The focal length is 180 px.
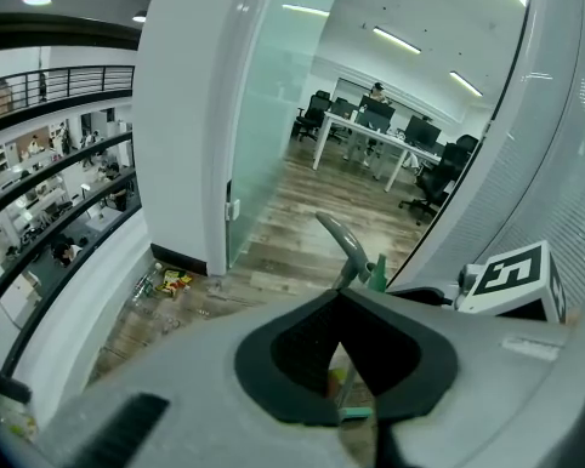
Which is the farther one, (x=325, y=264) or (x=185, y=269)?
(x=325, y=264)

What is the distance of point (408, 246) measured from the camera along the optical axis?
1.505 metres

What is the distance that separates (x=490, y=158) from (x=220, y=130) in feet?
3.205

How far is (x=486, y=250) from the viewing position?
2.294 feet

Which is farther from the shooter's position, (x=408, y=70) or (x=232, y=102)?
(x=408, y=70)

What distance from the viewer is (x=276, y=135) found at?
0.976 metres

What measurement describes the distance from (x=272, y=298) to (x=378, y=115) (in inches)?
111.15

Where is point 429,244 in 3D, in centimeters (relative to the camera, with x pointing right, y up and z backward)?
(62.7, -7.0, -71.1)

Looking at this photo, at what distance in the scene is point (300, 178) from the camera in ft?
6.889

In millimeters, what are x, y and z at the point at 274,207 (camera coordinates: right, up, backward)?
(-148, 212, -1518)

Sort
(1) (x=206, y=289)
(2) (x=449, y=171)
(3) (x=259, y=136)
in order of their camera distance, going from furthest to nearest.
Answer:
(2) (x=449, y=171) > (1) (x=206, y=289) > (3) (x=259, y=136)

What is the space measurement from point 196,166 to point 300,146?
3.182 meters

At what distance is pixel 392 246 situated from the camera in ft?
4.784

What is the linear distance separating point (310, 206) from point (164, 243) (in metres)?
1.176

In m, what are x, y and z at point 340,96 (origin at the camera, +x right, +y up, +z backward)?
(1.101, 3.525, -3.754)

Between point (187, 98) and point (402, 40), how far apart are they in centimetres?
482.5

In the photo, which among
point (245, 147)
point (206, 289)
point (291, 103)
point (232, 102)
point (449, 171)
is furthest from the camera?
point (449, 171)

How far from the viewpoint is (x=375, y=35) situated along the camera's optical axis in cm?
247.9

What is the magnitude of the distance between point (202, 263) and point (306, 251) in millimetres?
623

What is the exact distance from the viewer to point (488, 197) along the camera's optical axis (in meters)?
0.505

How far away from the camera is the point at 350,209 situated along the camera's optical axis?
5.889ft

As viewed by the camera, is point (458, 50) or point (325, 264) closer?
point (325, 264)

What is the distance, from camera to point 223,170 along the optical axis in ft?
1.926
